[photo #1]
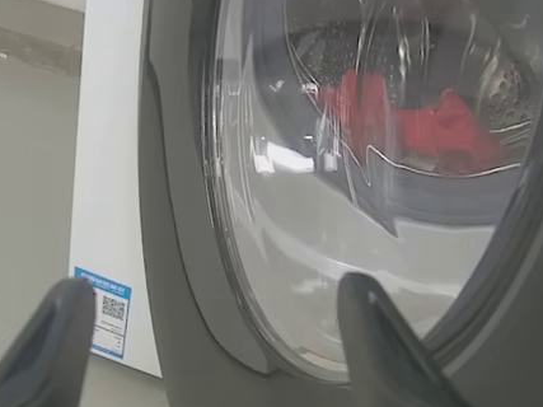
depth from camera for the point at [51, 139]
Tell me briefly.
Close to 104.9 centimeters.
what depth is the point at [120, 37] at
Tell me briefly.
I'd say 50.3 centimeters.
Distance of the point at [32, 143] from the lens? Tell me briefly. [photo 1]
Depth: 102.6 centimeters.
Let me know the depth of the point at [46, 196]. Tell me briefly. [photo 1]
I'd say 93.6 centimeters.
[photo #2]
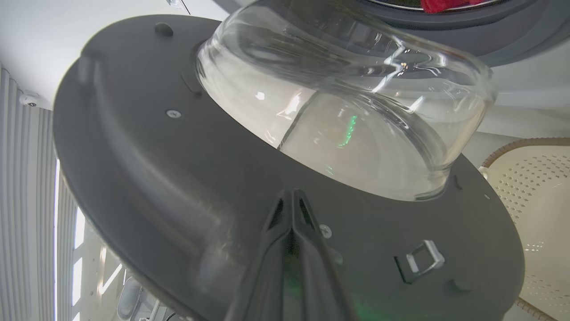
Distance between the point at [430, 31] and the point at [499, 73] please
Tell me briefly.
10.9 centimeters
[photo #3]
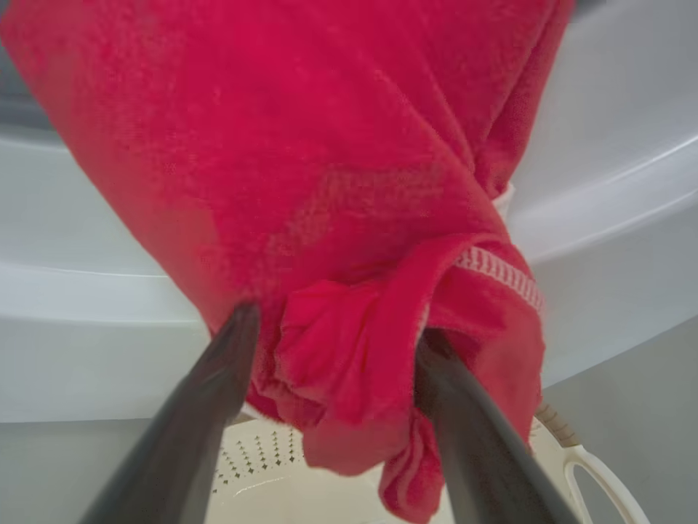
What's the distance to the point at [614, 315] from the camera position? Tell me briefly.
It's 19.4 centimeters away.
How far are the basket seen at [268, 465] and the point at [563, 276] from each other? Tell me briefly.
roughly 29.2 centimeters
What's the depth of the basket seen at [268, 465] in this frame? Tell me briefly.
It's about 31.8 centimeters away.
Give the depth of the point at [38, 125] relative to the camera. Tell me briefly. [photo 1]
The camera is 107.1 centimeters from the point at [38, 125].
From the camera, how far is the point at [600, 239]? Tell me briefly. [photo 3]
The depth is 13.6 centimeters.
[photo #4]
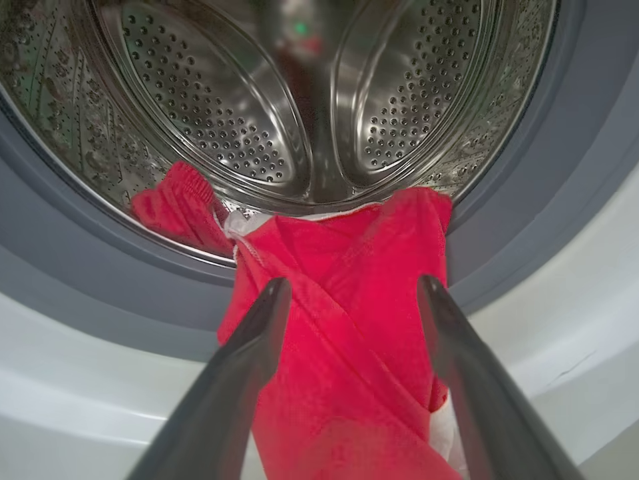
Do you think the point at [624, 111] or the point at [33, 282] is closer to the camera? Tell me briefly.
Closer: the point at [624, 111]
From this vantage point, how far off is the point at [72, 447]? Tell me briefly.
The depth is 24.0 centimeters.
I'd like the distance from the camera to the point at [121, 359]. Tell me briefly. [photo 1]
It's about 70.0 centimeters away.
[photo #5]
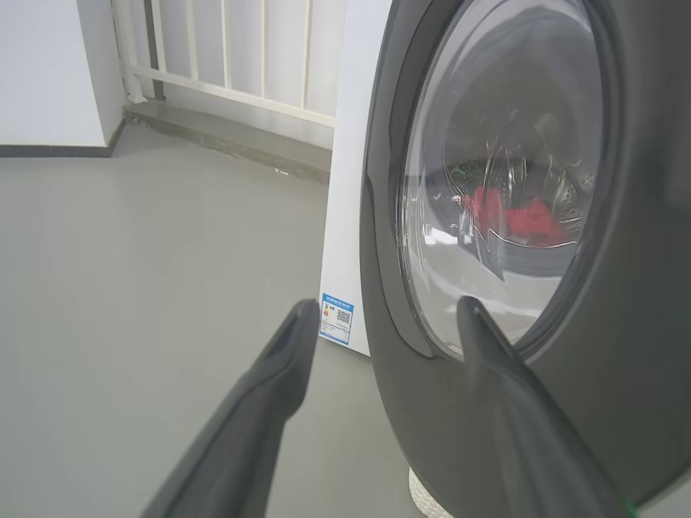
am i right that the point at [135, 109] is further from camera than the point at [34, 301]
Yep.
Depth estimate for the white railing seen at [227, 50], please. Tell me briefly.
About 114.5 centimeters from the camera.
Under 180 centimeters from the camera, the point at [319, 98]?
Yep.
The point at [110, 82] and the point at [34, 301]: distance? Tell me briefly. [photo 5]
About 80.9 centimeters.
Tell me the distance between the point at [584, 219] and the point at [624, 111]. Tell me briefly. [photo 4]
Around 4.7 centimeters.
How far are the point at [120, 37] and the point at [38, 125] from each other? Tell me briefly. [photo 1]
~63.8 centimeters
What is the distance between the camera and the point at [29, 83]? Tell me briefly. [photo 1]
It's about 116.7 centimeters away.
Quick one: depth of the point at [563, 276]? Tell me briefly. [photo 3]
It's about 15.7 centimeters away.
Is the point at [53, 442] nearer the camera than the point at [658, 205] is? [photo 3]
Nope.
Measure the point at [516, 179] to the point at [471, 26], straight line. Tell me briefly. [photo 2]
My estimate is 26.7 centimeters.
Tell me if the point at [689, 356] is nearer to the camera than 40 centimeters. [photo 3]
Nope.
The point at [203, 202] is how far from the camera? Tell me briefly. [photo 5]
It's 117.4 centimeters away.
